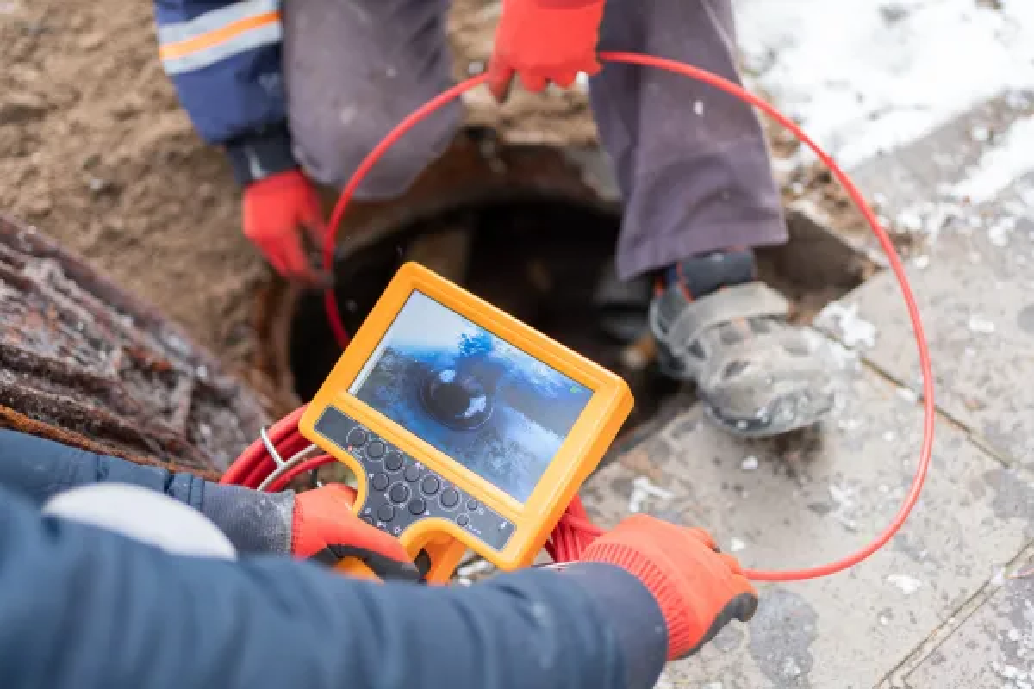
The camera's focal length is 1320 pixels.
In the real scene, pixel (230, 195) and the orange and gray glove cuff at (252, 517) are separated by 2.3 feet, point to point.
The camera is separated from the orange glove at (679, 577) by 3.1 feet.
The work boot at (738, 347) is at a depth of 4.1 feet.
Along the camera's viewing axis, pixel (550, 290) is 6.4 feet out.
From where the picture was taken, the inspection camera monitor is about 3.5 feet away.
Measured from the camera, the open manhole is 6.4 feet away.
